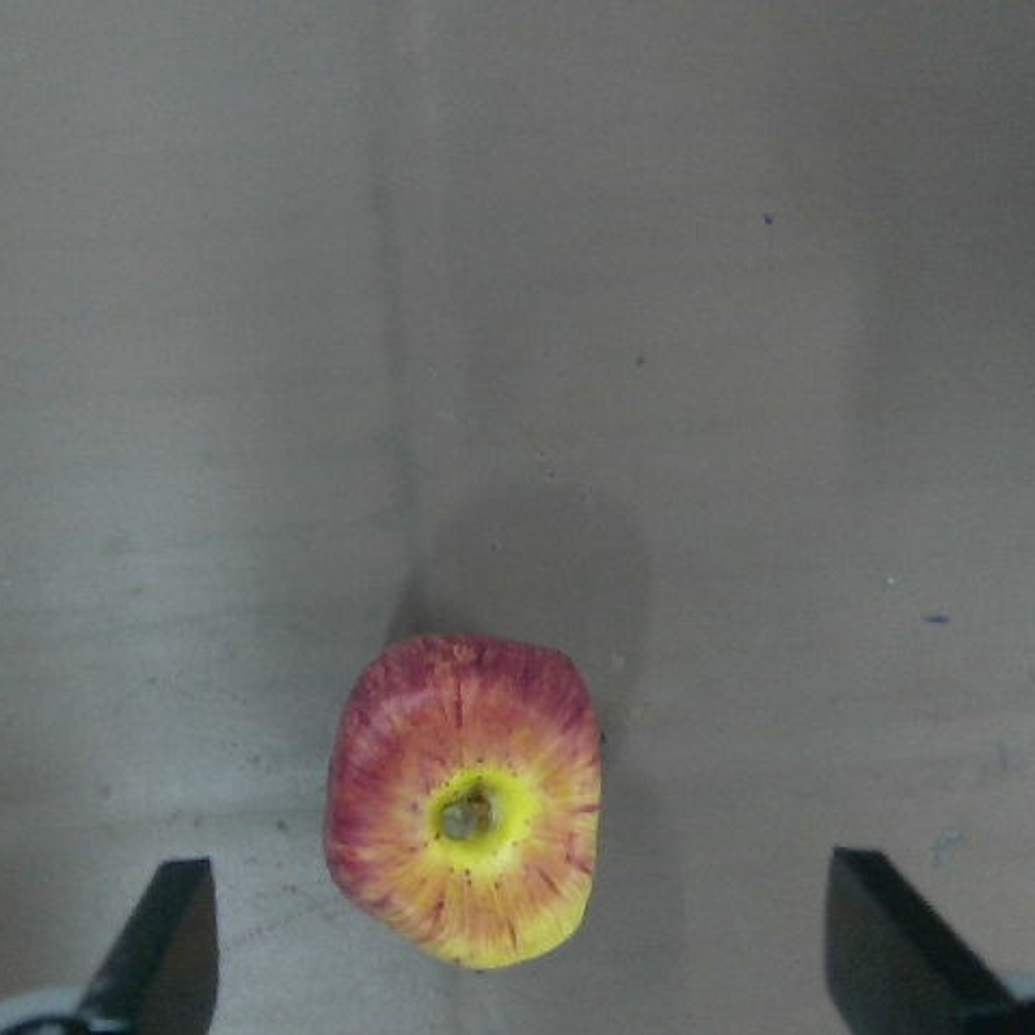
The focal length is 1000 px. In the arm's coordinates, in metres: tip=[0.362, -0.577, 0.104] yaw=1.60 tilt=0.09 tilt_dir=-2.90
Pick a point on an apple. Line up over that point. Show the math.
Apple: at (463, 789)
Going straight down, the gripper lands at: (505, 805)
Gap right in the picture ~ -0.008 m
Gap up in the picture ~ 0.002 m
Picture right, in the arm's axes = (cos(yaw), sin(yaw)) = (cos(1.60), sin(1.60)) = (-0.029, 1.000)
Picture up, in the arm's axes = (-sin(yaw), cos(yaw)) = (-1.000, -0.029)
Move = gap right * picture right + gap up * picture up = -0.008 * (-0.029, 1.000) + 0.002 * (-1.000, -0.029) = (-0.002, -0.008) m
Target = tip + move = (0.362, -0.577) + (-0.002, -0.008) = (0.360, -0.585) m
Distance to move = sqrt((-0.002)**2 + (-0.008)**2) = 0.008 m
Lined up to begin with (within 0.02 m)? 0.008 < 0.02, so yes
